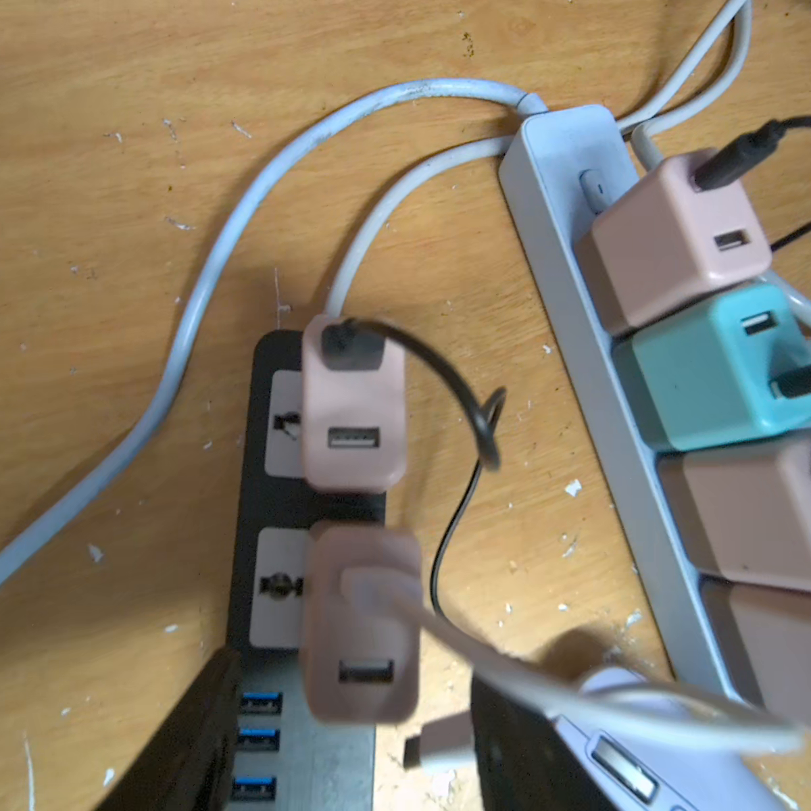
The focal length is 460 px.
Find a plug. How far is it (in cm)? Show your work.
Pixel: (674, 243)
Edge pixels: (639, 180), (693, 302)
Span in pixels = sqrt((693 - 639)^2 + (302 - 180)^2) = 133 px
Actual span: about 4.0 cm
Distance from the camera = focal length * actual span / span in pixels = 460 * 4.0 / 133 = 13.8 cm
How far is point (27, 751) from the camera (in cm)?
15.5
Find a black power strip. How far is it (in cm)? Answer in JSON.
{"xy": [304, 764], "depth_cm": 13.6}
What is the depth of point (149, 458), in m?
0.175
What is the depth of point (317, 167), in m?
0.202
